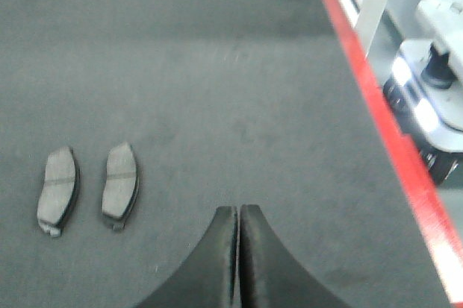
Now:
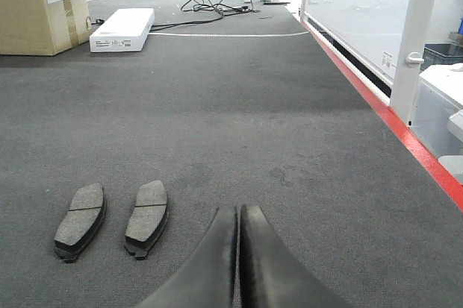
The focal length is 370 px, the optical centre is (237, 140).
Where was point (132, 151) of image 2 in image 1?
[95, 99]
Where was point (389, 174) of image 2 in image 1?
[340, 126]
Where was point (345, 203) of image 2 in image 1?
[297, 163]
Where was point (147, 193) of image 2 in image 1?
[117, 160]
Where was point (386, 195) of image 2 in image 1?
[334, 151]
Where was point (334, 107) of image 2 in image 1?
[299, 33]
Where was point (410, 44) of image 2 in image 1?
out of view
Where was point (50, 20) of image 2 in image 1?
out of view
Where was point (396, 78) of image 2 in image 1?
[365, 1]
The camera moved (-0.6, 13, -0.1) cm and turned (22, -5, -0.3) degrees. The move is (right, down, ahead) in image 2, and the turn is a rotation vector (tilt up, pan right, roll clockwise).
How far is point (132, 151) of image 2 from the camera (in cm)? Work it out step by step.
In image 1: (95, 99)
Lens distortion: small
Corrected for the turn = (95, 99) rotated by (-22, 5, 0.3) degrees = (127, 242)
Disparity in y = 242 - 151 = 91 px
Pixels from centre = 242 - 140 = 102 px
Depth = (focal length * move down - pixels from centre * move ahead) / disparity = (370 * 13 - 102 * (-0.1)) / 91 = (4810 - (-10.2)) / 91 = 4820.2 / 91 = 53.0 cm
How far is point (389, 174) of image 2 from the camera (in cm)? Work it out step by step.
In image 1: (340, 126)
Lens distortion: small
Corrected for the turn = (340, 126) rotated by (-22, 5, 0.3) degrees = (384, 276)
Disparity in y = 276 - 174 = 102 px
Pixels from centre = 276 - 140 = 136 px
Depth = (focal length * move down - pixels from centre * move ahead) / disparity = (370 * 13 - 136 * (-0.1)) / 102 = (4810 - (-13.6)) / 102 = 4823.6 / 102 = 47.3 cm
